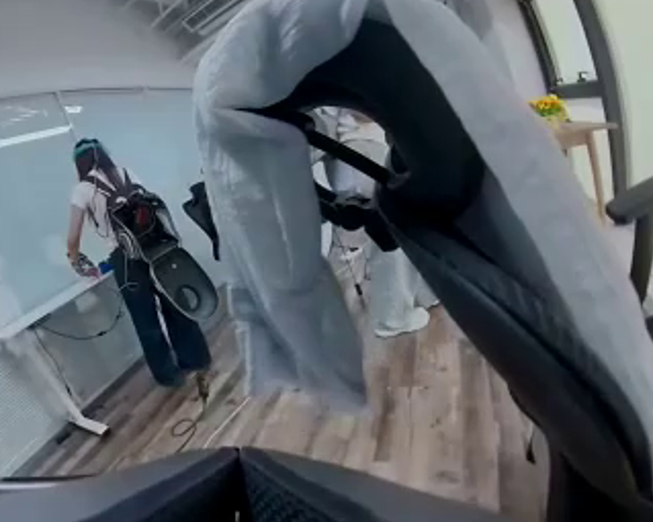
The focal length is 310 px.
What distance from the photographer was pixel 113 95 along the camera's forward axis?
7.829 feet

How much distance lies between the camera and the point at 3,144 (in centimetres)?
138.4

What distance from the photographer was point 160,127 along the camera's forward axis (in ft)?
9.63

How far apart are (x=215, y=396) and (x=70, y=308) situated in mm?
1265

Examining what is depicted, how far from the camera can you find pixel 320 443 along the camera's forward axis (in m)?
1.04

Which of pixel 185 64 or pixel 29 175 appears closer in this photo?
pixel 29 175

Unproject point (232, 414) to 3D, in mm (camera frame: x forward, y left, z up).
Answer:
(1297, 419, -728)

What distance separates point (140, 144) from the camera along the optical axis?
262.5cm

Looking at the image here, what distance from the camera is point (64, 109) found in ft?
6.18

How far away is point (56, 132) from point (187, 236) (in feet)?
5.04

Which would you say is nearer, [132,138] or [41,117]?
[41,117]

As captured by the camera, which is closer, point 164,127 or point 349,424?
point 349,424

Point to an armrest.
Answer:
[649, 193]

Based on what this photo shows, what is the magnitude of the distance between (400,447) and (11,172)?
2786 mm

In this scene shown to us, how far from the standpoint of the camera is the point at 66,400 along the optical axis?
4.238ft

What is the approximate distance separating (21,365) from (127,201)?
135.3cm

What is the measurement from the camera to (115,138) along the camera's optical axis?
235.7 cm

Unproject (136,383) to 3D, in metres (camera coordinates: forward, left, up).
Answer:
(1.769, 1.306, -0.862)
